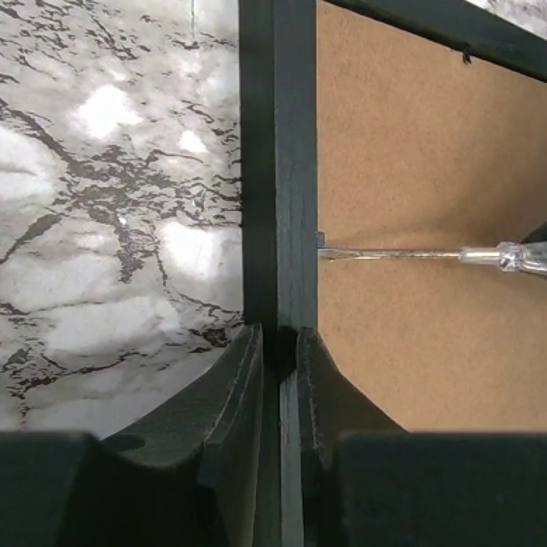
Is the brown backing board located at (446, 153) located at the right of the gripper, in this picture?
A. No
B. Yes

B.

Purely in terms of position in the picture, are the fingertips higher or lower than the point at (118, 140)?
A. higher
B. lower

B.

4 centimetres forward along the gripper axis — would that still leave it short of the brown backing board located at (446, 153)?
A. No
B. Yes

B.

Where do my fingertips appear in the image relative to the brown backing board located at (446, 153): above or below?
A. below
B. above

A.

